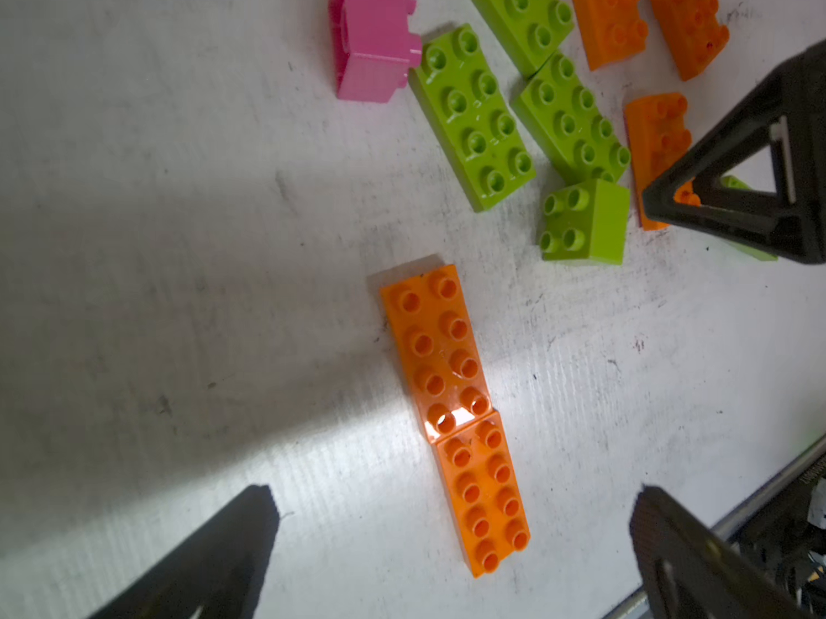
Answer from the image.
Q: If the camera rolled a full turn around its lens axis, which side of the image would the lime green studded plastic brick seen at (x=557, y=111) be on, left or right?
[A] left [B] right
A: B
Q: If you push the green cube seen at (x=587, y=210) toward the centre of the photo, on which side of it are you, right or left?
[A] left [B] right
A: B
